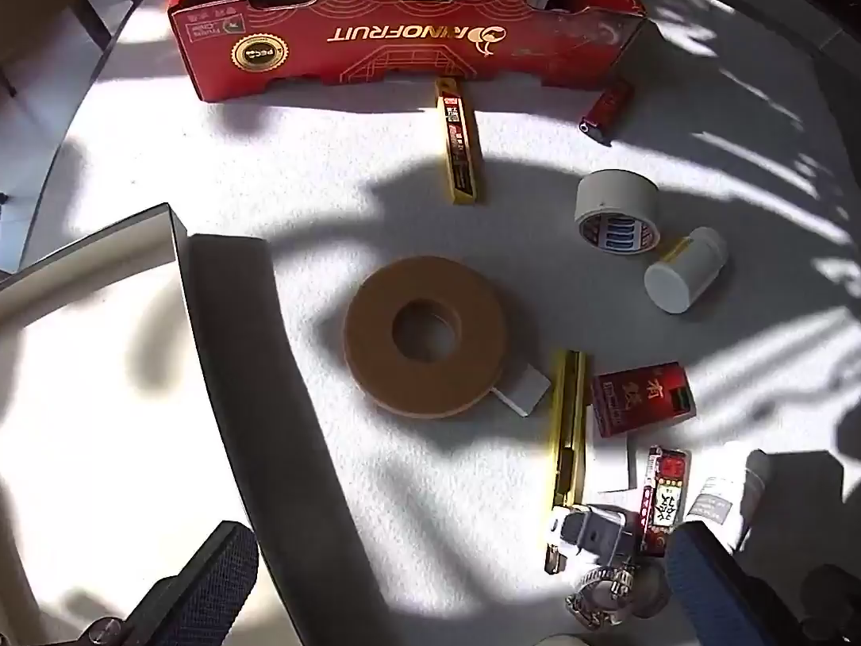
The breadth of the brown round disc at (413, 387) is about 7.9 centimetres.
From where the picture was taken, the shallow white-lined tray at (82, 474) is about 19.0 centimetres away.
